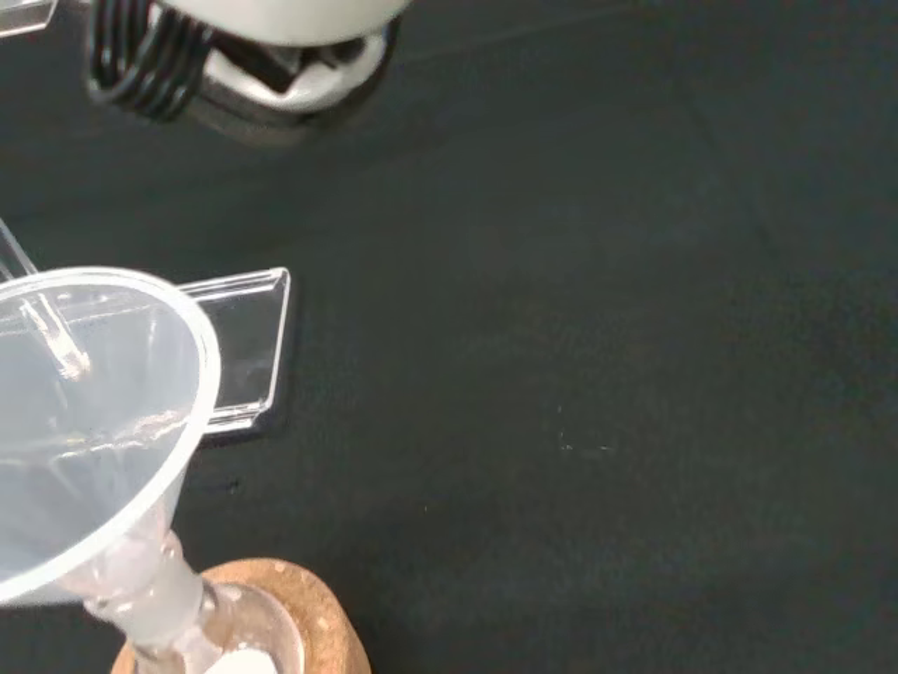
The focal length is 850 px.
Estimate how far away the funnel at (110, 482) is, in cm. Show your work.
True size: about 7.9 cm
Endpoints: (110, 270), (110, 598)
Apparent size = 598 - 270 = 328 px
Depth = focal length * true size / apparent size = 850 * 7.9 / 328 = 20.5 cm
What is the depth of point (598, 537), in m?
0.307
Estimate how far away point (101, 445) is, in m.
0.224
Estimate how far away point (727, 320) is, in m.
0.367
